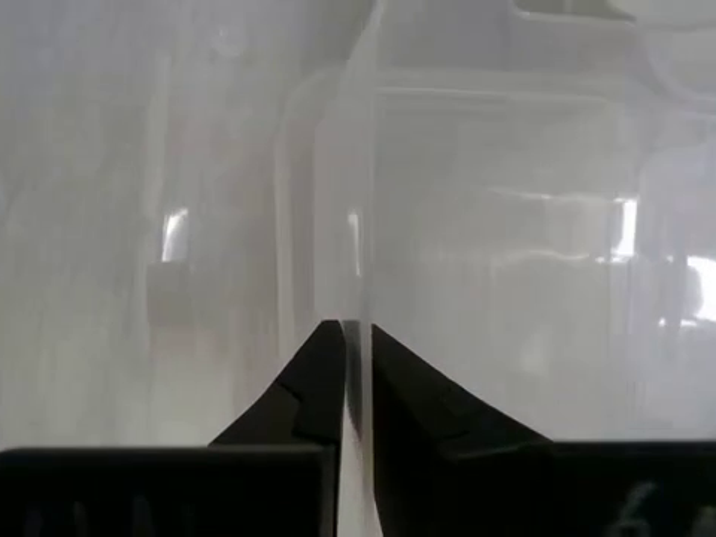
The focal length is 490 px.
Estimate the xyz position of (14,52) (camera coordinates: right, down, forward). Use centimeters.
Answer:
(-16.6, -10.4, 21.9)

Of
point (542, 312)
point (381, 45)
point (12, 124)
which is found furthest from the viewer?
point (542, 312)

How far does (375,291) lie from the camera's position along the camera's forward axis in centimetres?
26.8

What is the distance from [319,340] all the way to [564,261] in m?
0.238

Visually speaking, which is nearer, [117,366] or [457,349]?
[117,366]

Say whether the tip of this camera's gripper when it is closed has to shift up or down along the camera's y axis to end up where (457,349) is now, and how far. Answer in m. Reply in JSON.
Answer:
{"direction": "down", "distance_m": 0.027}

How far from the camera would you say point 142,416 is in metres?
0.240

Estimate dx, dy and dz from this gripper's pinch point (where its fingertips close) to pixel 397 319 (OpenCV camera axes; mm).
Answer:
(21, 10, 162)

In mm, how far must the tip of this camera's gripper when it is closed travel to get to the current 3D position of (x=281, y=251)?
153

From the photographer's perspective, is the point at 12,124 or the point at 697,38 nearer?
the point at 12,124

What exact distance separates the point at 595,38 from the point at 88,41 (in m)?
0.275

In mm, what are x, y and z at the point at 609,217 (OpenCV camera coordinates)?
(147, -30, 301)

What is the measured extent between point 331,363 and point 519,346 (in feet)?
0.759

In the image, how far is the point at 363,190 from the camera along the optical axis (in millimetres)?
265

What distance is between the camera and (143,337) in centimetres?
23.9

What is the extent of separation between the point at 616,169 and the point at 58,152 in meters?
0.307

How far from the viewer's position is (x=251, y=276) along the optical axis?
251mm

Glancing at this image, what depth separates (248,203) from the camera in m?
0.249

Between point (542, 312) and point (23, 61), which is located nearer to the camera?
point (23, 61)

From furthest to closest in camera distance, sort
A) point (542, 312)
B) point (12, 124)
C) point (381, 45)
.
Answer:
1. point (542, 312)
2. point (381, 45)
3. point (12, 124)

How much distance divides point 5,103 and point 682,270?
38.8 centimetres

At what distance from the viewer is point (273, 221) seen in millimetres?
253

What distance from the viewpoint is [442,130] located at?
0.273 m

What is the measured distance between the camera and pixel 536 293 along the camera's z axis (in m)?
0.293

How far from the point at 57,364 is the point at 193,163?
12.2 cm

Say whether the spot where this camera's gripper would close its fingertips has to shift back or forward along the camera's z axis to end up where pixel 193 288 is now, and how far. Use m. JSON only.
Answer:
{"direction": "forward", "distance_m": 0.135}

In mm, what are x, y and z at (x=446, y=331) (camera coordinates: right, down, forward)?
(49, 36, 280)
